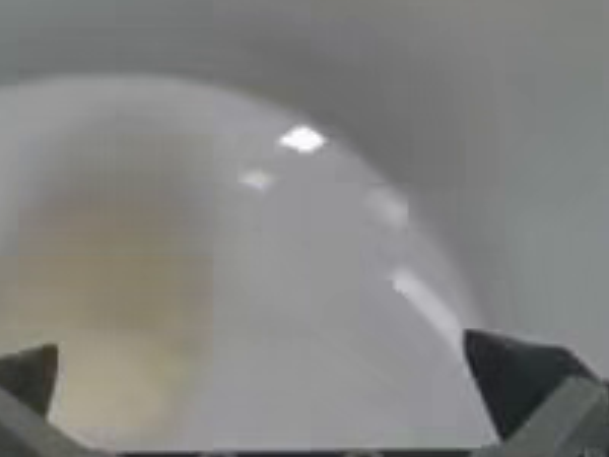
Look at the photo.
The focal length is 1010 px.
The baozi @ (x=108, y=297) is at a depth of 37.3cm.
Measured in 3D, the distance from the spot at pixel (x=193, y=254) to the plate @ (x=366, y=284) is 7.3cm.
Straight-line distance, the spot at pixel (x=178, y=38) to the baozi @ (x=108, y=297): 10.3cm.
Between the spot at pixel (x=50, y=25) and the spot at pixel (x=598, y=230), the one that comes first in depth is the spot at pixel (x=50, y=25).
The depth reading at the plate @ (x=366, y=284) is 40.8cm.
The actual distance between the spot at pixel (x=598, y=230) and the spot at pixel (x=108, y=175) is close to 23.1cm.
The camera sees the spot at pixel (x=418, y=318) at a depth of 41.7cm.
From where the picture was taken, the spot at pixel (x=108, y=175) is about 36.3cm away.
